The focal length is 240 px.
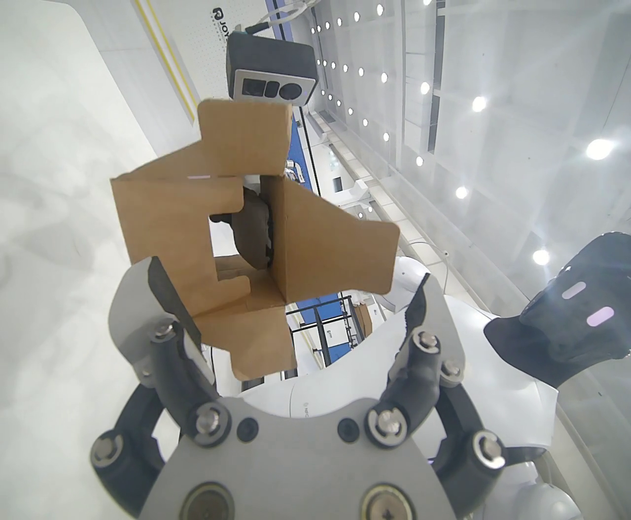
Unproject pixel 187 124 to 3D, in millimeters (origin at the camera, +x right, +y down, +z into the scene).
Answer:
(-1168, -1434, 2353)

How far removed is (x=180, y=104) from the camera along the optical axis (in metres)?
2.279

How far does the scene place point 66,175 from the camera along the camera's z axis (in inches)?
11.69

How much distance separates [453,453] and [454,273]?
5.905 metres

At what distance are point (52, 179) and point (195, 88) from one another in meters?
2.740

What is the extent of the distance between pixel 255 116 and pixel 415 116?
598.8 cm

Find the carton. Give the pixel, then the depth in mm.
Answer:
[173, 222], 114 mm

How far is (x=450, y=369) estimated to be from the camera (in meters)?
0.074

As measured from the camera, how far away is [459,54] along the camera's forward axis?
11.224ft

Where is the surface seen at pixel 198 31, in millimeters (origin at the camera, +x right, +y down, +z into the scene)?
(-938, -2123, 1993)

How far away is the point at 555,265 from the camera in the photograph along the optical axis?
3.220 metres

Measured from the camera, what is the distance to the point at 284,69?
16.5cm

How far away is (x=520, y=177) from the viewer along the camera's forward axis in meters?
3.304

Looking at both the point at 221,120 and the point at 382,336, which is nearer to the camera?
the point at 221,120

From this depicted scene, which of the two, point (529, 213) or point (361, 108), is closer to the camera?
point (529, 213)

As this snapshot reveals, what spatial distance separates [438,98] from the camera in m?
4.130

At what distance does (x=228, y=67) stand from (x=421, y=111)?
578.0 cm

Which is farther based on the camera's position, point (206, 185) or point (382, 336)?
point (382, 336)
